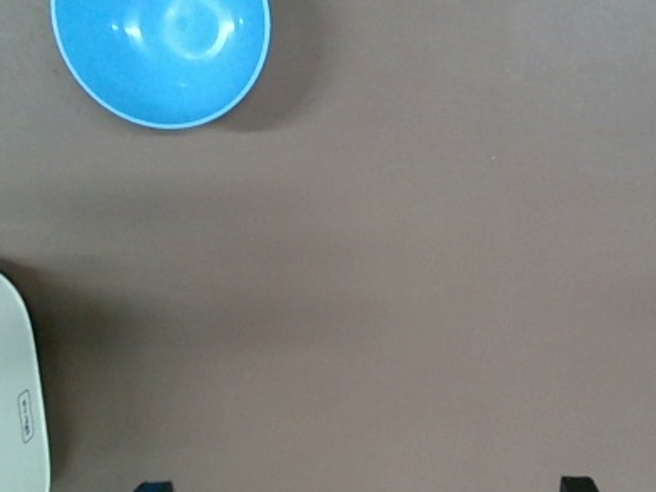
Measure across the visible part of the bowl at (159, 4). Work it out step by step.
Actual span ≈ 13.4 cm
Edge pixels: (52, 15), (268, 15)
Span in pixels = 268 − 52 = 216 px
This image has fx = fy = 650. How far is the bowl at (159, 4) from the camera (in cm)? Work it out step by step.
Depth = focal length × actual span ÷ span in pixels = 650 × 13.4 ÷ 216 = 40.3 cm
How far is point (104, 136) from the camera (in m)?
0.473
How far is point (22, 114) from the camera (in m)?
0.467
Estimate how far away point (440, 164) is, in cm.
48.3
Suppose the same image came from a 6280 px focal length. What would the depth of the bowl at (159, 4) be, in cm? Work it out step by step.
Depth = focal length × actual span ÷ span in pixels = 6280 × 13.4 ÷ 216 = 389.6 cm
